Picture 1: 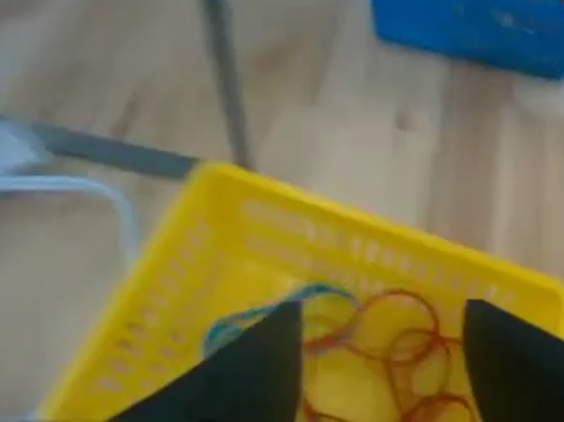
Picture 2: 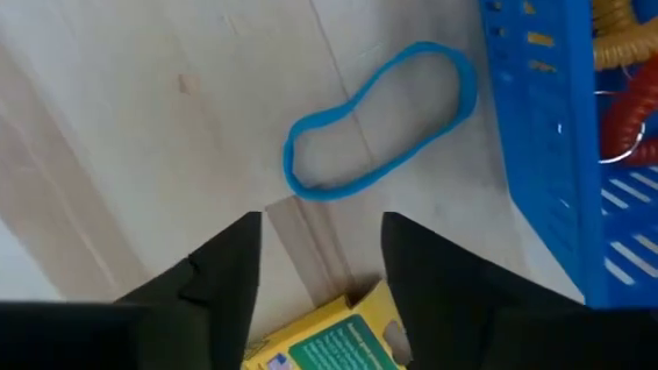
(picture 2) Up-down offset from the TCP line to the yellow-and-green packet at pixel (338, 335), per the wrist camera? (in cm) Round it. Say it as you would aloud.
down six centimetres
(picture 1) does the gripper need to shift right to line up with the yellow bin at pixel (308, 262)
no
